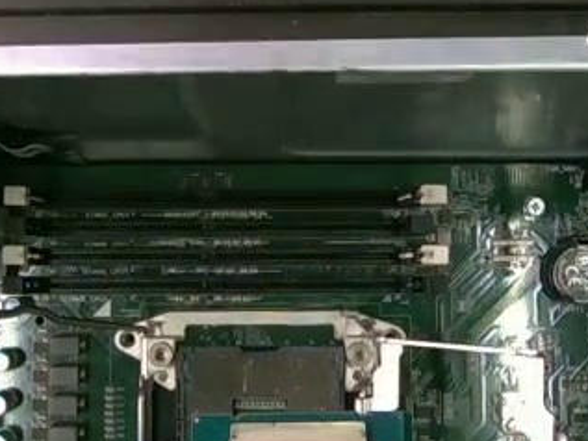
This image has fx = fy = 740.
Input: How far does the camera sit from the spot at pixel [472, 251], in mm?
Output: 267 millimetres
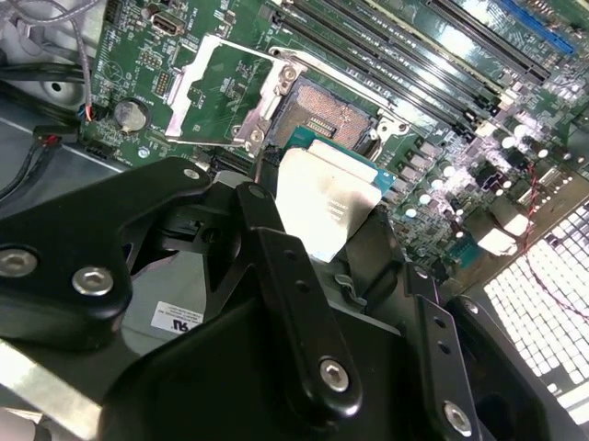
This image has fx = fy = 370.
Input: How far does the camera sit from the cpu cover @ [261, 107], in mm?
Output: 229 millimetres
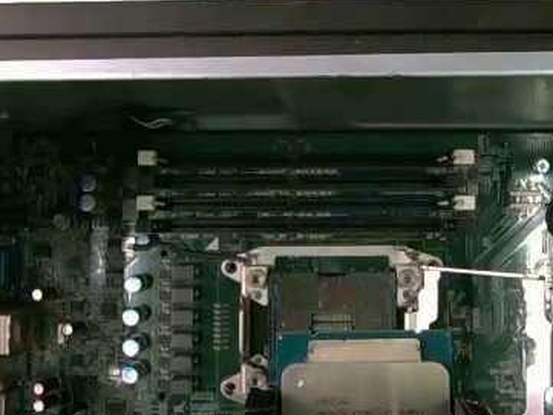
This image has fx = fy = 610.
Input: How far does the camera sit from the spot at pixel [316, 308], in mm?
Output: 282 millimetres
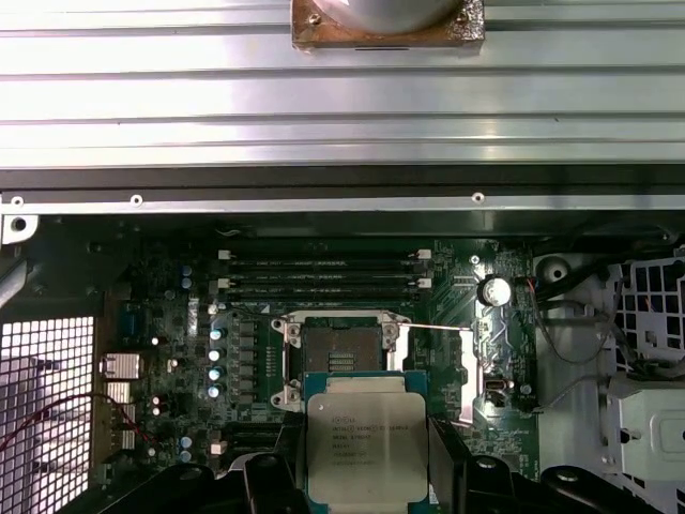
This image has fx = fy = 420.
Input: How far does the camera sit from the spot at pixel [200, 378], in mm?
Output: 311 millimetres
